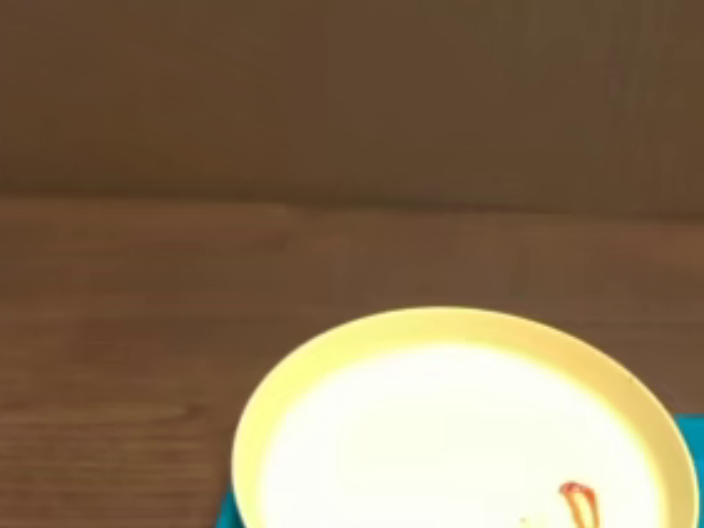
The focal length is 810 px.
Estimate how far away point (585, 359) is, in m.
0.38
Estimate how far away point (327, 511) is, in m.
0.32
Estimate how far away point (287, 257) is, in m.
0.53
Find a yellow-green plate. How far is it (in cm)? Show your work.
Pixel: (466, 486)
Edge pixels: (232, 485), (695, 485)
Size in pixels = 695 - 232 = 463 px
Actual size ≈ 18.2 cm
Distance = focal length * actual size / size in pixels = 810 * 18.2 / 463 = 31.8 cm
